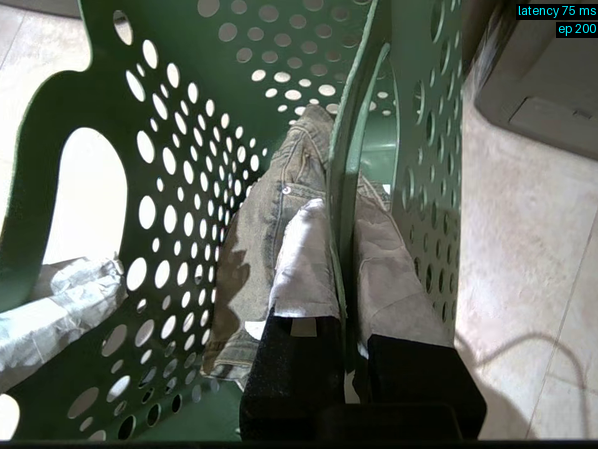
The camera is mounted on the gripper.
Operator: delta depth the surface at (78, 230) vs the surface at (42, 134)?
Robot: Approx. 68.9 cm
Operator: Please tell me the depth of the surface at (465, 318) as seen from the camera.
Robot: Approx. 70.4 cm
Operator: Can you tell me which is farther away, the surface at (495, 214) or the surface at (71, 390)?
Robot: The surface at (495, 214)
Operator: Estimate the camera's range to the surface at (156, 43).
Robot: Approx. 20.7 cm
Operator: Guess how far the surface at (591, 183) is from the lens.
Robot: Approx. 70.5 cm
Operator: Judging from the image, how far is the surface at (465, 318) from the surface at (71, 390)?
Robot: Approx. 66.2 cm
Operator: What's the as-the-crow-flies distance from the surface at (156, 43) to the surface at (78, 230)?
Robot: Approx. 76.8 cm
